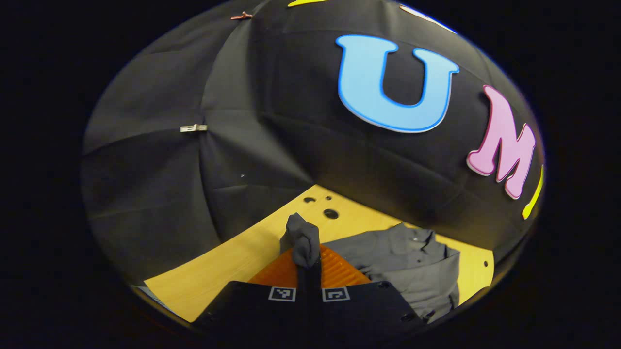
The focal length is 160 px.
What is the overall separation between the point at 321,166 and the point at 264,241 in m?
0.350

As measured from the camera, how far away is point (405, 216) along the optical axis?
1.558ft

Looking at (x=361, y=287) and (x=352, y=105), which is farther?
(x=352, y=105)

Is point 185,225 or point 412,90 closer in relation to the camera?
point 412,90

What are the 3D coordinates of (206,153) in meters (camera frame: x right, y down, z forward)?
(-0.412, -0.112, 0.512)

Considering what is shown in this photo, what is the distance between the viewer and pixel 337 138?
17.59 inches

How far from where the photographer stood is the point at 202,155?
0.505 meters

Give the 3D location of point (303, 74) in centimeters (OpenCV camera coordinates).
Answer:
(-2.2, -36.1, 37.6)

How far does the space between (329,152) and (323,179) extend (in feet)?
0.485

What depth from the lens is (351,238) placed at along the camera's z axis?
1.301 feet

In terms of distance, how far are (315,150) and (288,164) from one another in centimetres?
14.8

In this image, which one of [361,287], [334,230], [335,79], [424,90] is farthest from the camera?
[334,230]

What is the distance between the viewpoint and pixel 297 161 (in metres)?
0.610

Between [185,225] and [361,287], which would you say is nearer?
[361,287]

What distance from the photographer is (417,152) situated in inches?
13.11

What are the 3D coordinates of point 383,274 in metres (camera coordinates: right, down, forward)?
(0.176, 0.263, 0.277)

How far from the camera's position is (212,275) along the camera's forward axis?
0.211m

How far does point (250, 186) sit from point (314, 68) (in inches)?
22.78

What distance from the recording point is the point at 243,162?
0.592 metres

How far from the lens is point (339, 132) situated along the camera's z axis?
1.414ft

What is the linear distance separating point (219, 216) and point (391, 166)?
28.40 inches

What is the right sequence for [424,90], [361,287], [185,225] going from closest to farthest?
1. [361,287]
2. [424,90]
3. [185,225]

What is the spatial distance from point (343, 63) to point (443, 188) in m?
0.488
